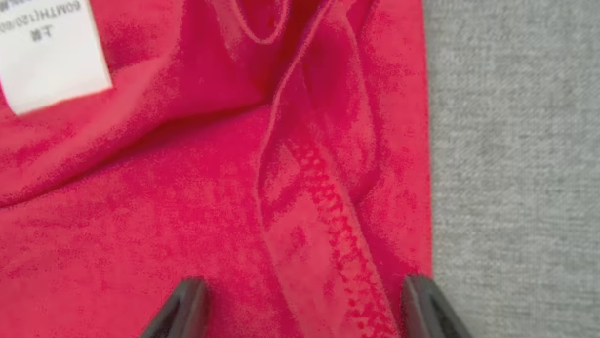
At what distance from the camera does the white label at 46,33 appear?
The white label at 46,33 sits about 4.6in away.
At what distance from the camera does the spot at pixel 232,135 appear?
The spot at pixel 232,135 sits about 4.6in away.
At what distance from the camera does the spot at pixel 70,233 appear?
The spot at pixel 70,233 sits about 4.7in away.
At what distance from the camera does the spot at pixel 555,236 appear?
The spot at pixel 555,236 sits about 3.8in away.
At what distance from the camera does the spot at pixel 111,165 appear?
The spot at pixel 111,165 sits about 4.7in away.
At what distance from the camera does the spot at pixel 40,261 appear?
The spot at pixel 40,261 sits about 4.7in away.
